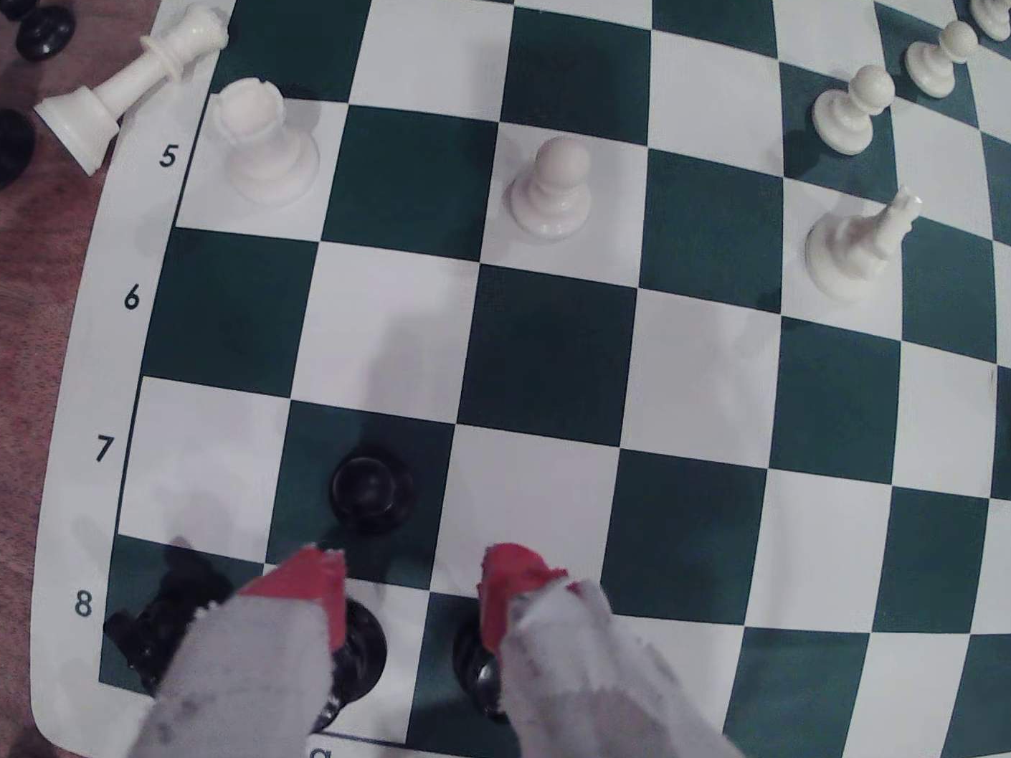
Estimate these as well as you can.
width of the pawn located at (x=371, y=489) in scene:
18 mm.
